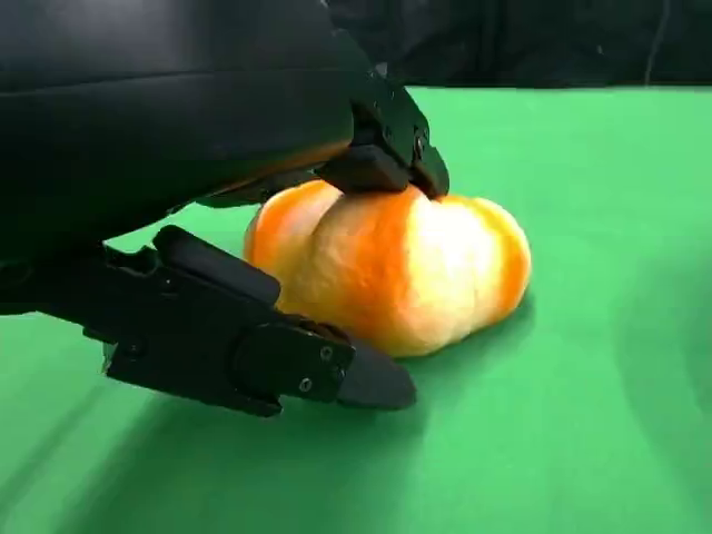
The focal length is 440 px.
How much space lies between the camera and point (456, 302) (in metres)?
0.138

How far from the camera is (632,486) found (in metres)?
0.107

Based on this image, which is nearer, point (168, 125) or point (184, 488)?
point (168, 125)

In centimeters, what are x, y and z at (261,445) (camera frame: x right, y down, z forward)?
(-2.9, 5.2, 12.8)

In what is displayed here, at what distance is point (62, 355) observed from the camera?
6.73 inches

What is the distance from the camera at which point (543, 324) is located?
0.516ft

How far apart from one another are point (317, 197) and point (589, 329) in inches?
4.16

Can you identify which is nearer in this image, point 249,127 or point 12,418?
point 249,127

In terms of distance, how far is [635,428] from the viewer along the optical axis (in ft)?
0.392

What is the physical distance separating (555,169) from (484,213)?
5.59 inches

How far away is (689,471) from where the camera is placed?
0.108m

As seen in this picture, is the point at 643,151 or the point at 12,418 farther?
the point at 643,151

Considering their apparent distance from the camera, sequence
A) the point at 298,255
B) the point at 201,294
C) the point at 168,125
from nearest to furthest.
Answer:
the point at 168,125, the point at 201,294, the point at 298,255

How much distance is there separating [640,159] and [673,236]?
93 mm

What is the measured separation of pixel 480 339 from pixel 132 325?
0.113 m

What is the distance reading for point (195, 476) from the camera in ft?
0.399

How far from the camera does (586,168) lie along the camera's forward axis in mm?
262

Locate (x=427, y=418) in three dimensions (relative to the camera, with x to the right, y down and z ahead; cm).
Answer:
(1.9, 4.5, 13.0)

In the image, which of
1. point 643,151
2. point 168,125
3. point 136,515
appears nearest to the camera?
point 168,125

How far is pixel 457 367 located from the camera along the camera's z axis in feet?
0.475

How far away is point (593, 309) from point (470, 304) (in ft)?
0.176

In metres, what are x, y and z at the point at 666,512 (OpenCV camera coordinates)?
(0.071, 0.057, 0.101)

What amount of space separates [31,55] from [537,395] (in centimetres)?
13.8
